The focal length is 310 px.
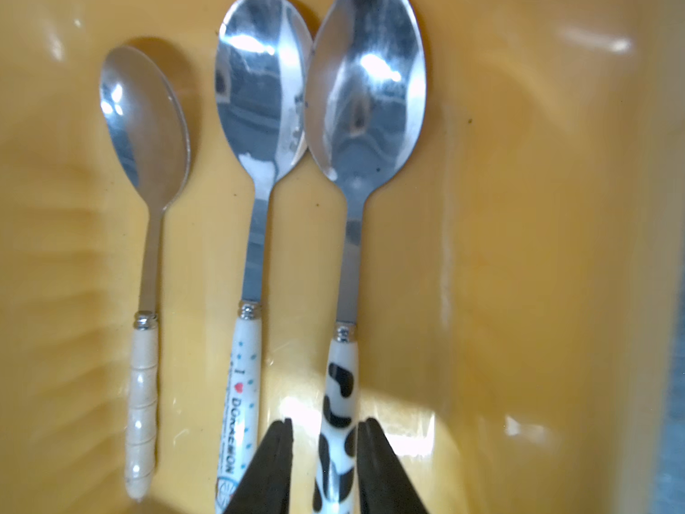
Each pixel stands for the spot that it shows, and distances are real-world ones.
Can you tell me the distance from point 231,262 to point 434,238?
0.076 metres

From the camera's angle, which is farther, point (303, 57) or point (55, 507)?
point (55, 507)

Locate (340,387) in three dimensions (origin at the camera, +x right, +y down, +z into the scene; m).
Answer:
(-0.001, 0.041, 0.103)

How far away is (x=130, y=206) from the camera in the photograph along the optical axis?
0.399 ft

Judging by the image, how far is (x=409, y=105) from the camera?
9.1cm

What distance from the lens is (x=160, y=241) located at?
0.402 ft

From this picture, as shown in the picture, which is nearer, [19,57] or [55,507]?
[19,57]

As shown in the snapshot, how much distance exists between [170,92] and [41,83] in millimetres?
42

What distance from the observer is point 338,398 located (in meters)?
0.104

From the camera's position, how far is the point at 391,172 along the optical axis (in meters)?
0.099

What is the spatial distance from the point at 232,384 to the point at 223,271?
0.041m

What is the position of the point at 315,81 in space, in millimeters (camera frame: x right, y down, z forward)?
(-9, -50, 94)

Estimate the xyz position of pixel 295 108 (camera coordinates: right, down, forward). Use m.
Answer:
(-0.015, -0.044, 0.097)

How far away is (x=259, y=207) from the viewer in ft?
0.354

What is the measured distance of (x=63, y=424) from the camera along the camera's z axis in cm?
11.4

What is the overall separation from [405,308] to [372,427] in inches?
1.49

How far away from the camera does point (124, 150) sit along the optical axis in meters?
0.104

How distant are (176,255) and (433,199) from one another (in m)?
0.102

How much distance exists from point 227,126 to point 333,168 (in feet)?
0.123

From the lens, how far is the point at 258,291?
11.3 centimetres
